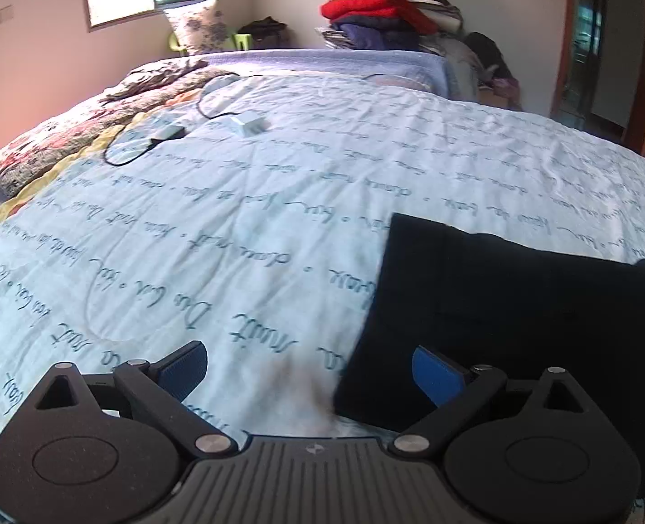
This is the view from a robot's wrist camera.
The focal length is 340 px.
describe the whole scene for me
A bedroom seen over a dark gripper, with a light blue sheet covered in handwriting-style print. A black cloth lies on the right, and white adapter-like blocks with a dark cable sit toward the back left. Behind the bed are a patterned cushion, a pile of folded fabrics with red on top, and a doorway at the right.

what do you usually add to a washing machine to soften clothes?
Fabric softener

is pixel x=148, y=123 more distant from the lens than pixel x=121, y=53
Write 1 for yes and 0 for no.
0

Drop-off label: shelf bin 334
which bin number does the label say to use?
Bin 334

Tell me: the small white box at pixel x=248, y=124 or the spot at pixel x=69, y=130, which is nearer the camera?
Of the small white box at pixel x=248, y=124 and the spot at pixel x=69, y=130, nearest the camera position is the small white box.

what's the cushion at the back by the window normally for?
It's for resting or leaning against comfortably.

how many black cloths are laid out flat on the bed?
Just one

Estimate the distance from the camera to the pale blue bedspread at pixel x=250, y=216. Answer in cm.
The depth at the pale blue bedspread at pixel x=250, y=216 is 29.9 cm.

